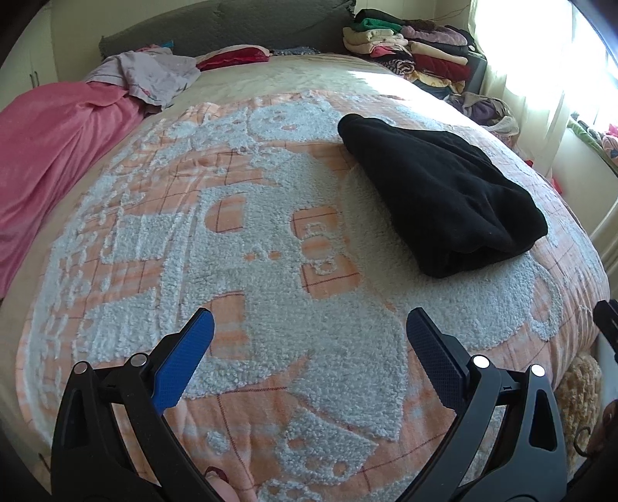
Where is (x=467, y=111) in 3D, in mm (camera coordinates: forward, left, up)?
(1078, -1011, 857)

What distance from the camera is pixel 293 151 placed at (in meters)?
0.323

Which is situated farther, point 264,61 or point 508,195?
point 264,61

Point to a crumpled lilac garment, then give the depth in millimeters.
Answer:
(155, 73), 584 millimeters

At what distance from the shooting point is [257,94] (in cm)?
55.6

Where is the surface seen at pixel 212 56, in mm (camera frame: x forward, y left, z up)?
(1075, 620, 1223)

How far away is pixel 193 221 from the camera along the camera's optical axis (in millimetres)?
233

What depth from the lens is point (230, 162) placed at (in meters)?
0.305

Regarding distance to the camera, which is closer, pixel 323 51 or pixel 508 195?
pixel 508 195

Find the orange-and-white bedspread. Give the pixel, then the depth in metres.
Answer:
(250, 251), 0.210 metres

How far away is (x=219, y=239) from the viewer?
21.8 centimetres

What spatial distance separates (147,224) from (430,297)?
30.0cm

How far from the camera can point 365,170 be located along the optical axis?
259 millimetres

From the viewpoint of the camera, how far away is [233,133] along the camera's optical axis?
371mm

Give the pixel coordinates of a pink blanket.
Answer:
(51, 154)

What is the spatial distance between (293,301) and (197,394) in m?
0.101

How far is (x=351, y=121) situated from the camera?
29.3 cm

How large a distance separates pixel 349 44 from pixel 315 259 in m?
1.971

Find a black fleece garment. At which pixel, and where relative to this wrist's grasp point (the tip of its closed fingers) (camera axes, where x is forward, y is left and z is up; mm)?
[443, 193], offset (49, -118, 81)

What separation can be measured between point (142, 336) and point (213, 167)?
0.235 meters

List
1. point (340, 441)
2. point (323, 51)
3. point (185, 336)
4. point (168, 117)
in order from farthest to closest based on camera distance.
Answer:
point (323, 51)
point (168, 117)
point (340, 441)
point (185, 336)
